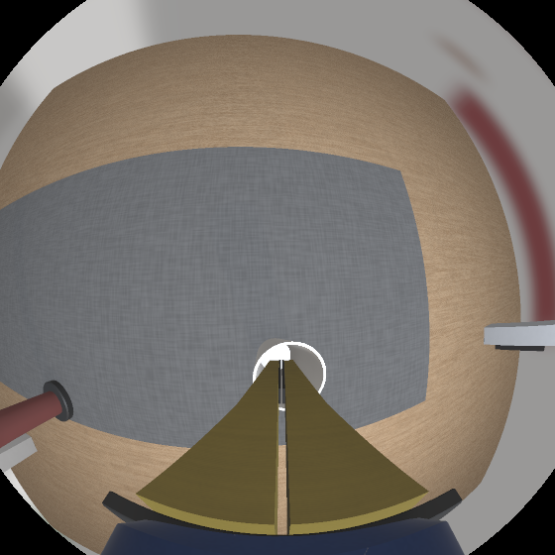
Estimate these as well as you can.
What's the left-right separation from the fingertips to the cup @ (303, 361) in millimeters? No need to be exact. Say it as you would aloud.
twenty-nine millimetres right

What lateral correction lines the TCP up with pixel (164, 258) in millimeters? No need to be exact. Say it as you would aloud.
one hundred eighty-four millimetres left

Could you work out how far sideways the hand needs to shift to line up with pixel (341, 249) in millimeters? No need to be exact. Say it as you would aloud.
one hundred four millimetres right

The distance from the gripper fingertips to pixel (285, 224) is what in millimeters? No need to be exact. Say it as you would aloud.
two hundred sixty-three millimetres

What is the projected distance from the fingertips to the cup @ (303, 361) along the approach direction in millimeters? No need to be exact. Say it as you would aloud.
one hundred thirty millimetres

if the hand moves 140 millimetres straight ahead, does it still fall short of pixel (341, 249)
yes

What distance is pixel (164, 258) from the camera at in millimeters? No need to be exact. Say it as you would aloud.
two hundred ninety-seven millimetres

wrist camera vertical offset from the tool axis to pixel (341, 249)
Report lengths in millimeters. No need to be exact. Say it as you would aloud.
seventy millimetres up

